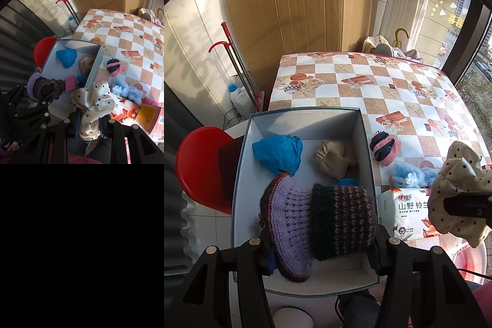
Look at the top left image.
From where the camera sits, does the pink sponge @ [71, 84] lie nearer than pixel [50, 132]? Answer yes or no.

no

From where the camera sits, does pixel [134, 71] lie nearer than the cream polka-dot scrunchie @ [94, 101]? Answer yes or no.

no

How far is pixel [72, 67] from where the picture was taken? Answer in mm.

Maybe 361 millimeters.

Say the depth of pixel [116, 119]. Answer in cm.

Depth: 21.3 centimeters.

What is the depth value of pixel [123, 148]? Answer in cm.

Pixel [123, 148] sits about 3.6 centimeters away.

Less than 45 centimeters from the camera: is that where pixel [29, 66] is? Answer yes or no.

no

